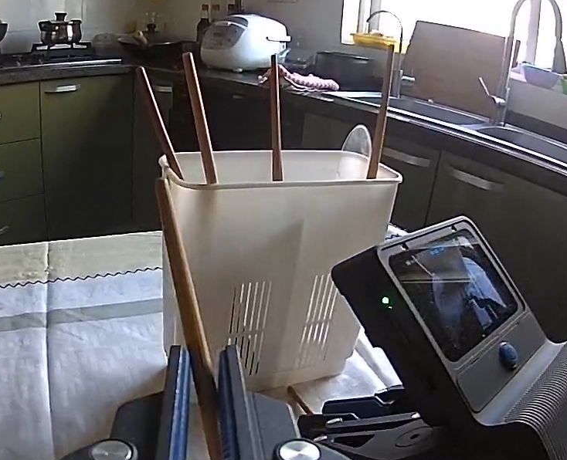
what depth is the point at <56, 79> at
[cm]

153.8 centimetres

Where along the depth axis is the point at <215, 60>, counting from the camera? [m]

1.634 metres

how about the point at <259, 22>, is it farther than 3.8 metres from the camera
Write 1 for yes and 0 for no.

0

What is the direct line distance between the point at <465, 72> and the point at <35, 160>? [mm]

1540 millimetres

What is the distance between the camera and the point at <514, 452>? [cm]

14.0 centimetres

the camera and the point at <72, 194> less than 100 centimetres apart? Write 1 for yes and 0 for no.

0

